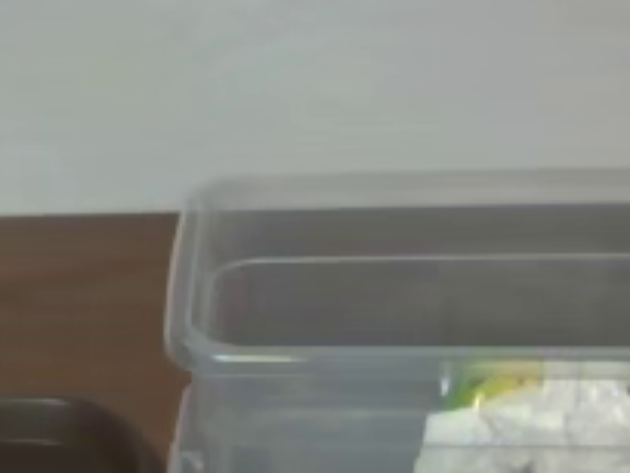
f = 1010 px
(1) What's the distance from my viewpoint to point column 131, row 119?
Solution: Somewhere near 59.5cm.
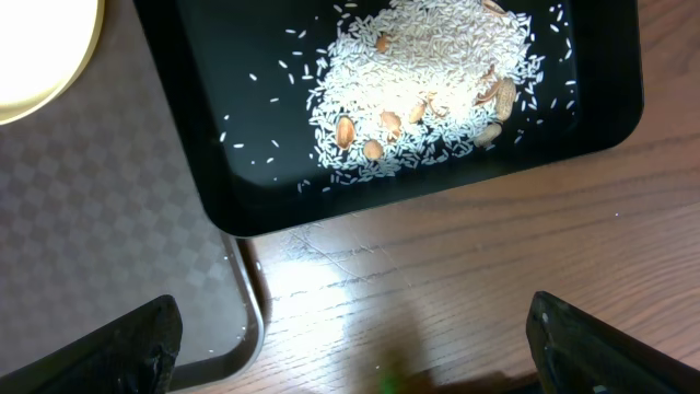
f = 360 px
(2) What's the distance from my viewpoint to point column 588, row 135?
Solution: Somewhere near 24.2cm.
